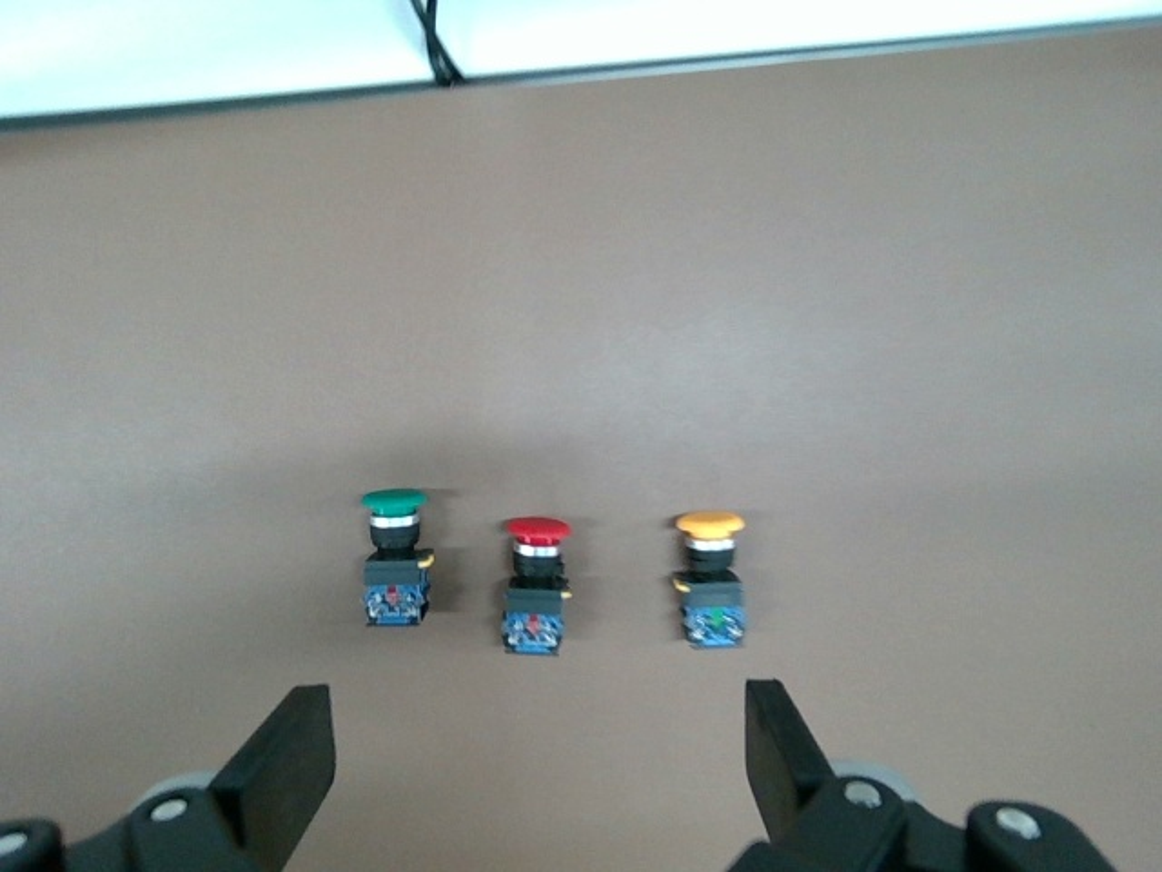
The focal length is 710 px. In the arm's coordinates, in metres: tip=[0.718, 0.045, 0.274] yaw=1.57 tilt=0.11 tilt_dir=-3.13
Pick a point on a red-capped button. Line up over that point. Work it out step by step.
Red-capped button: at (531, 531)
Going straight down, the gripper lands at: (564, 539)
Offset right in the image ≈ -0.019 m
Offset up in the image ≈ 0.005 m
Image right, in the arm's axes = (cos(yaw), sin(yaw)) = (cos(1.57), sin(1.57)) = (0.001, 1.000)
Image up, in the arm's axes = (-sin(yaw), cos(yaw)) = (-1.000, 0.001)
Move = offset right × image right + offset up × image up = -0.019 × (0.001, 1.000) + 0.005 × (-1.000, 0.001) = (-0.005, -0.019) m
Target = tip + move = (0.718, 0.045) + (-0.005, -0.019) = (0.713, 0.026) m
Length of the move = √((-0.005)² + (-0.019)²) = 0.01965 m
Already lined up (within 0.02 m)? 0.01965 < 0.02, so yes
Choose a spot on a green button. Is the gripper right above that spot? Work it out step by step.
Green button: at (402, 500)
Going straight down, the gripper lands at: (564, 539)
Offset right in the image ≈ -0.094 m
Offset up in the image ≈ 0.024 m
Image right, in the arm's axes = (cos(yaw), sin(yaw)) = (cos(1.57), sin(1.57)) = (0.001, 1.000)
Image up, in the arm's axes = (-sin(yaw), cos(yaw)) = (-1.000, 0.001)
Move = offset right × image right + offset up × image up = -0.094 × (0.001, 1.000) + 0.024 × (-1.000, 0.001) = (-0.024, -0.094) m
Target = tip + move = (0.718, 0.045) + (-0.024, -0.094) = (0.694, -0.049) m
Length of the move = √((-0.024)² + (-0.094)²) = 0.097 m
Lined up (within 0.02 m)? 0.097 ≥ 0.02, so no
